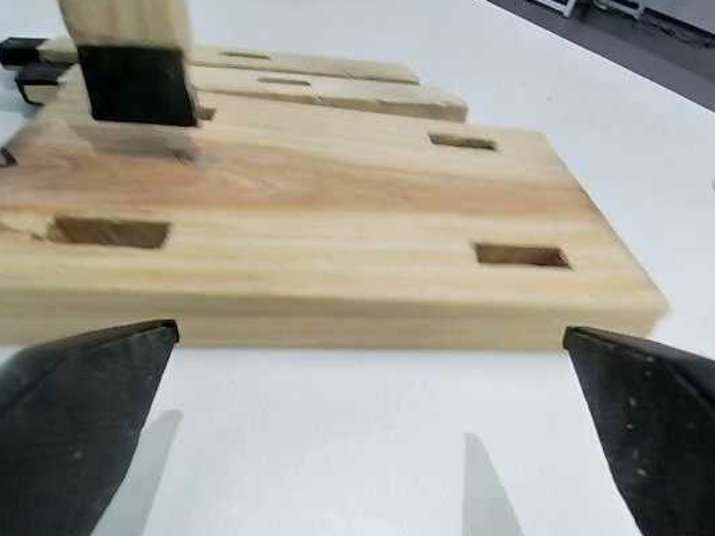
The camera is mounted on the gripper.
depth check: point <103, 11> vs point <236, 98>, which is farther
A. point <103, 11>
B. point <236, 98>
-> B.
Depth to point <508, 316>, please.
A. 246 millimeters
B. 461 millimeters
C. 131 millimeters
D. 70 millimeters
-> C.
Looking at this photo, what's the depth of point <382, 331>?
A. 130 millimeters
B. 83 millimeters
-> A.
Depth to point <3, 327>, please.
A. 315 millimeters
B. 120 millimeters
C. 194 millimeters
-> B.
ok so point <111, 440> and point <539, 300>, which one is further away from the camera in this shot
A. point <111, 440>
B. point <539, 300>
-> B.
